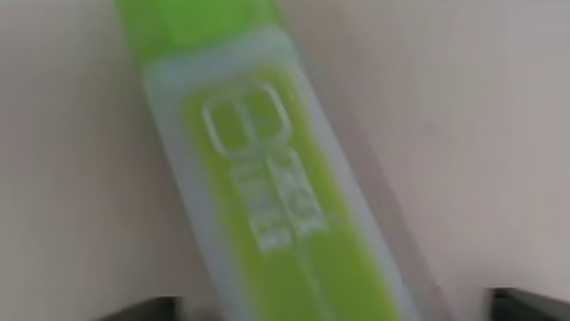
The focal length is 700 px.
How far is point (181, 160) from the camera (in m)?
0.099
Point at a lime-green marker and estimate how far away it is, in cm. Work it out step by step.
Position in the image: (290, 232)
Opposite edges: (201, 255), (362, 193)
Size in pixels = sqrt((362 - 201)**2 + (255 - 193)**2) = 173 px
Real size ~ 2.4 cm
Distance from the camera = focal length * real size / size in pixels = 700 * 2.4 / 173 = 9.7 cm
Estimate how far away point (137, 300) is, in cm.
10.8
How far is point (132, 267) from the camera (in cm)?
11.0
